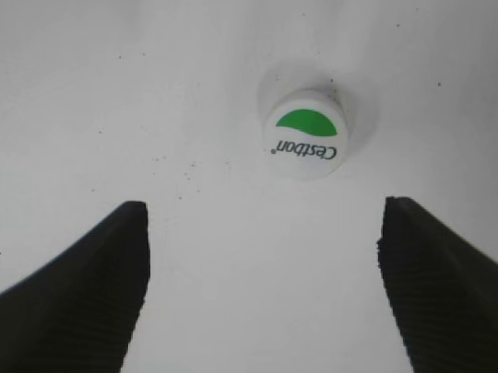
Q1. Give me the side offset to the cap at pixel (305, 132), measured from the fingertips. Answer in centimetres.
A1. 1.5 cm to the right

Q2. How far forward, along the gripper's axis, is the cap at pixel (305, 132) from the tips of the jaws, in centimetres?
A2. 4.5 cm

